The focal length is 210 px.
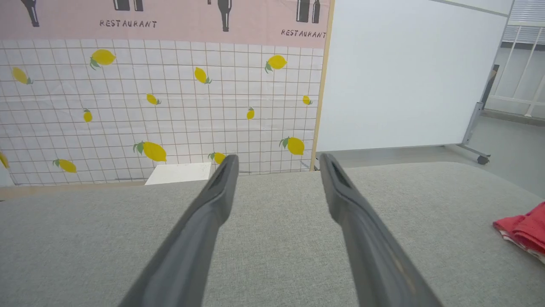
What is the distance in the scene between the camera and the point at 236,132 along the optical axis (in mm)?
864

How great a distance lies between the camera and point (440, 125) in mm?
1284

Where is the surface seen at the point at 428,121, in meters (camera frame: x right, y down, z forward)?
(0.964, -0.150, 1.248)

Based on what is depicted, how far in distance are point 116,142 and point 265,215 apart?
2.527ft

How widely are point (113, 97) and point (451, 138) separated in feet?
6.136

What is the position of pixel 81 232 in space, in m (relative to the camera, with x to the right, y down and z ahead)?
(-0.249, 0.114, 0.260)

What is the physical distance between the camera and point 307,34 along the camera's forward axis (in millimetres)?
764

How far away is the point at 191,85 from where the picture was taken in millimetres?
755

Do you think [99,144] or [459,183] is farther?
[99,144]

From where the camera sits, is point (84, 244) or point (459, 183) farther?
point (459, 183)

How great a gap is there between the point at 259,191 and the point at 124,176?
30.27 inches

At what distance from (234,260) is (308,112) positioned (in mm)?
740

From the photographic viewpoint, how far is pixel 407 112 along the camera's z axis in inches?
46.95

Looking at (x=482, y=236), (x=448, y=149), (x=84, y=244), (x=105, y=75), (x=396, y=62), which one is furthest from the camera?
(x=448, y=149)

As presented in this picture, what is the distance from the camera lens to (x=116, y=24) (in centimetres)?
63.6

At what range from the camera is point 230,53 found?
29.13 inches

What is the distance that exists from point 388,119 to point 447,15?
58.1 cm

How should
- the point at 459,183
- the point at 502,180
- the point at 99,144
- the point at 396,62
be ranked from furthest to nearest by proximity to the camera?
the point at 396,62 → the point at 99,144 → the point at 502,180 → the point at 459,183

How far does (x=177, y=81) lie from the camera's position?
0.741 metres

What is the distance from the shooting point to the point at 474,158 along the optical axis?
1.313m

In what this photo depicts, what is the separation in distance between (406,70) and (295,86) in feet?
2.250

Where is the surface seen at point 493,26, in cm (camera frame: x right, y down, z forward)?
(123.8, -66.6, 107.2)

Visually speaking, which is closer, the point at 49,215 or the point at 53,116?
the point at 49,215
